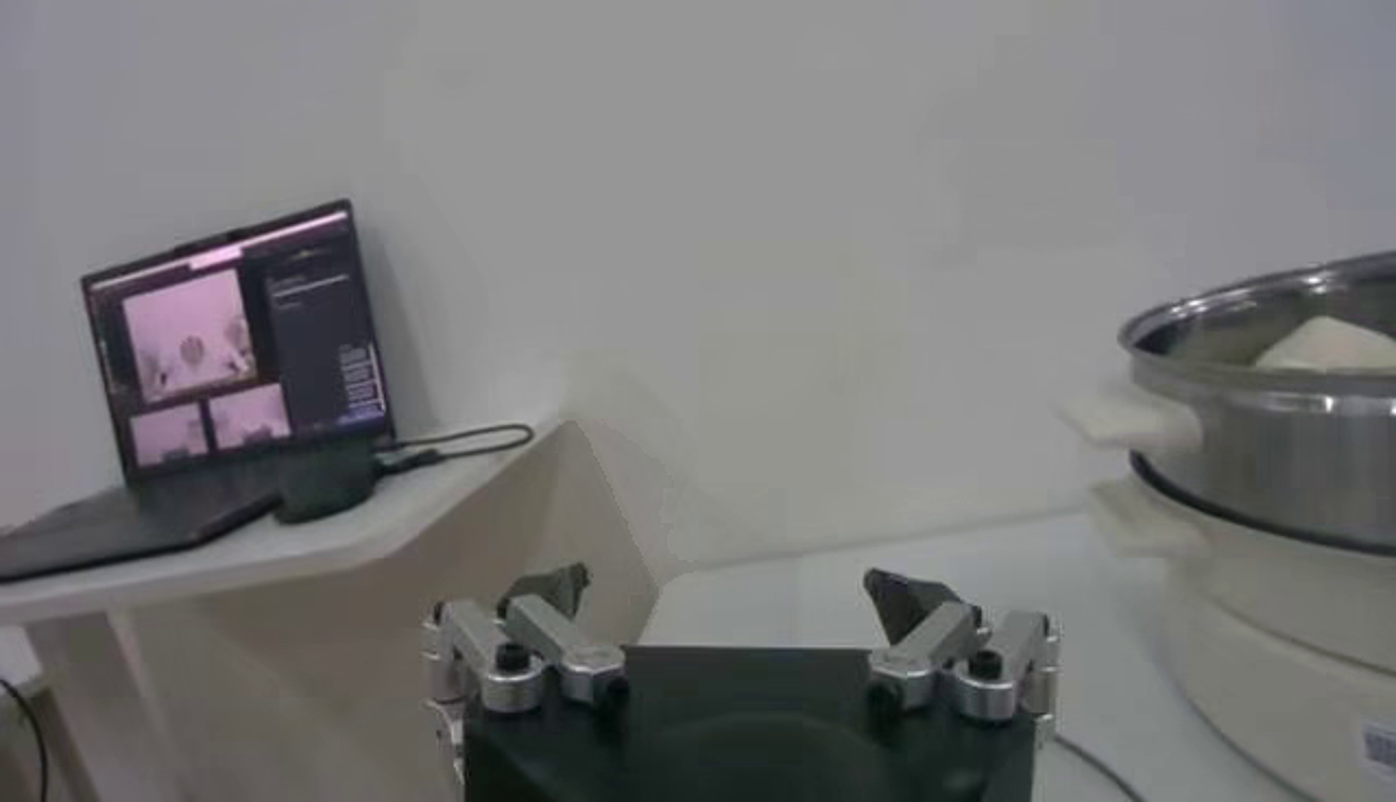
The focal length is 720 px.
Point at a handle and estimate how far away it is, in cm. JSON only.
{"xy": [1146, 530], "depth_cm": 36.9}
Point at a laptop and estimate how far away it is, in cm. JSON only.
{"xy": [234, 341], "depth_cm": 76.1}
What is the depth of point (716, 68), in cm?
66.7
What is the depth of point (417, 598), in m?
0.833
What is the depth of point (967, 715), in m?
0.150
